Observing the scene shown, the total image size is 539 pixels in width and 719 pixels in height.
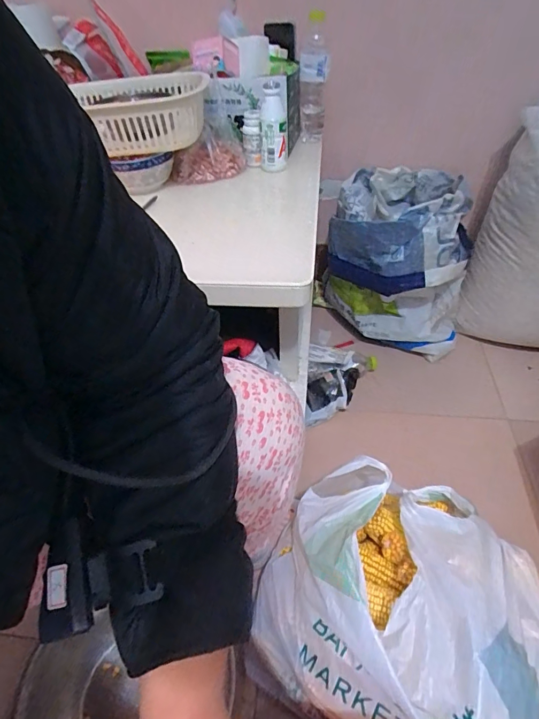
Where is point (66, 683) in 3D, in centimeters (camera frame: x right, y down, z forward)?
(-27.7, 44.0, 57.3)

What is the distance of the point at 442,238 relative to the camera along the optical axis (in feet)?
2.73

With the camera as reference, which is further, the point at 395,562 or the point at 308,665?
the point at 395,562

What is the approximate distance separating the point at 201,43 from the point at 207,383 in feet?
2.84

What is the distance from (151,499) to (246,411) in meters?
0.12

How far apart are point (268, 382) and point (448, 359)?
0.81 m

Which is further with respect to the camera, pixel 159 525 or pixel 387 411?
pixel 387 411

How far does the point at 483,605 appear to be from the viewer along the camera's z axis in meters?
0.52

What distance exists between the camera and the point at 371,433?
0.94m

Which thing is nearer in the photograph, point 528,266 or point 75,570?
point 75,570

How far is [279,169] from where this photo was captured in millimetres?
849

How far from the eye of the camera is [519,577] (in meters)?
0.59

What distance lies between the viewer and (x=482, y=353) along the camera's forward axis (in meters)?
1.08

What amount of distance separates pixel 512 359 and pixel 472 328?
0.12m

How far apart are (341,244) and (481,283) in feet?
1.17

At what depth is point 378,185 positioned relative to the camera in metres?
1.05

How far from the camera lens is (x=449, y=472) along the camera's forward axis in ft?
2.86

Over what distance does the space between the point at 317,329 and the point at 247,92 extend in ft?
1.92

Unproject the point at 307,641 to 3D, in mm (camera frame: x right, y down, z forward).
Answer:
(48, 353, 527)

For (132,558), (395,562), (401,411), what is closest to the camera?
(132,558)

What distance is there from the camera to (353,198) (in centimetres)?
90.0

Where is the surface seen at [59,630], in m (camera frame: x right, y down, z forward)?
(-0.127, 0.164, 0.255)

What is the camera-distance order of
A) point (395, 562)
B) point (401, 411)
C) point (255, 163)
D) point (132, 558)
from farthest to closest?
point (401, 411), point (255, 163), point (395, 562), point (132, 558)
